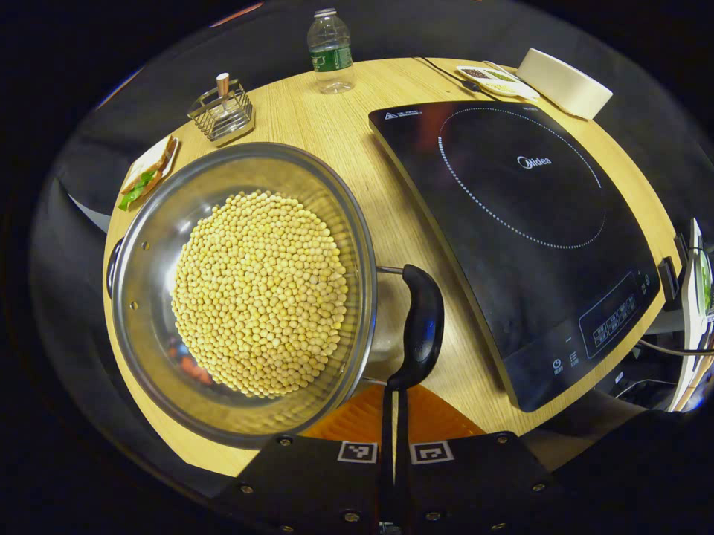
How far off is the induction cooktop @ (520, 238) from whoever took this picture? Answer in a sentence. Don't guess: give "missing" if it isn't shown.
The depth is 0.130 meters.
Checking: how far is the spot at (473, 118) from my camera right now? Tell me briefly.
0.160 meters, roughly.
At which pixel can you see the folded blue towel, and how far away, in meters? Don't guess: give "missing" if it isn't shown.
missing
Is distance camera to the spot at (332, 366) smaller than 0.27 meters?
Yes
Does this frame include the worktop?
Yes
